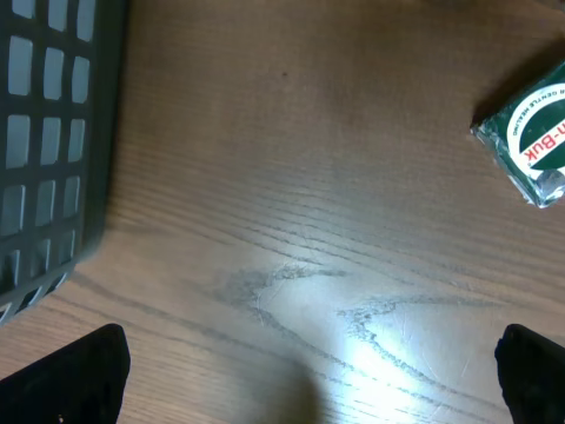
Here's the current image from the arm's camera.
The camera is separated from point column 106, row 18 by 25.1 cm.
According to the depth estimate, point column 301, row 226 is 27.5 cm from the camera.
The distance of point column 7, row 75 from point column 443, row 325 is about 29.1 cm.
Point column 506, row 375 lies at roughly 8.7 cm from the camera.
